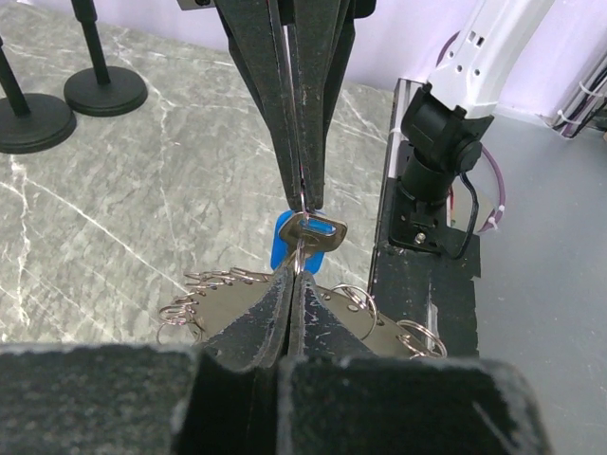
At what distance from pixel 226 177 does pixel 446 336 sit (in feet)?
1.049

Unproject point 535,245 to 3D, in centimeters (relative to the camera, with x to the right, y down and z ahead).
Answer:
(29.7, 2.4, 51.3)

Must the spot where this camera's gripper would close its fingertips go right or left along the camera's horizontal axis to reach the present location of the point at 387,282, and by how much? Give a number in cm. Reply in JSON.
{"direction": "right", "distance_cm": 9.5}

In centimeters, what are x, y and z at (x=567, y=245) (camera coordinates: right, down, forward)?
(34.5, 2.3, 52.1)

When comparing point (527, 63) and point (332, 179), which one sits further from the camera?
point (527, 63)

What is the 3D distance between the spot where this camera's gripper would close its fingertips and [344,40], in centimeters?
9.4

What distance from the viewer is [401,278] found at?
0.454m

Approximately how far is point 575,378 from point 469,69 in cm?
32.5

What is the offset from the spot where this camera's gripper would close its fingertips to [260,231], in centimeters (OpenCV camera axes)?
(-4.7, -1.3, 32.6)

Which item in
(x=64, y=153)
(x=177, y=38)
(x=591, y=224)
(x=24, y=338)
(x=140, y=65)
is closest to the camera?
(x=24, y=338)

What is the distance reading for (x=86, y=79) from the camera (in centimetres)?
59.4

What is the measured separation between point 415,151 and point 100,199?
1.231ft

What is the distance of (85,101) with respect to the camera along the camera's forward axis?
0.563 metres

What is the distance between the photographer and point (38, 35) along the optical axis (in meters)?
0.680

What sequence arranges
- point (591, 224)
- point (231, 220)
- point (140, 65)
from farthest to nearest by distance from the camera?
point (140, 65), point (591, 224), point (231, 220)

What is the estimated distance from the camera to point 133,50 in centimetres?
68.8

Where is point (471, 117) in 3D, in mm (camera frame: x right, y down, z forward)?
(169, -111, 406)

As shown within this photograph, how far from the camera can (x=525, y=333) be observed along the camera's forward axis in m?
0.427

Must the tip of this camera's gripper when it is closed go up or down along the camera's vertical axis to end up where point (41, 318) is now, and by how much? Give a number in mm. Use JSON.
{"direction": "down", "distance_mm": 66}

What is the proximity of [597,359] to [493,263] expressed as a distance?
14.2cm

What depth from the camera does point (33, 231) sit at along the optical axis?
437mm

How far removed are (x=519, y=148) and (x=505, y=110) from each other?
105 millimetres

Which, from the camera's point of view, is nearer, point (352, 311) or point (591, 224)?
point (352, 311)

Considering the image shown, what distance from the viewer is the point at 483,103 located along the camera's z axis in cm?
40.2

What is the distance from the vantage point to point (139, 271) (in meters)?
0.423

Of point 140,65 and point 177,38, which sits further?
point 177,38

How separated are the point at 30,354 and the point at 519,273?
52.8 cm
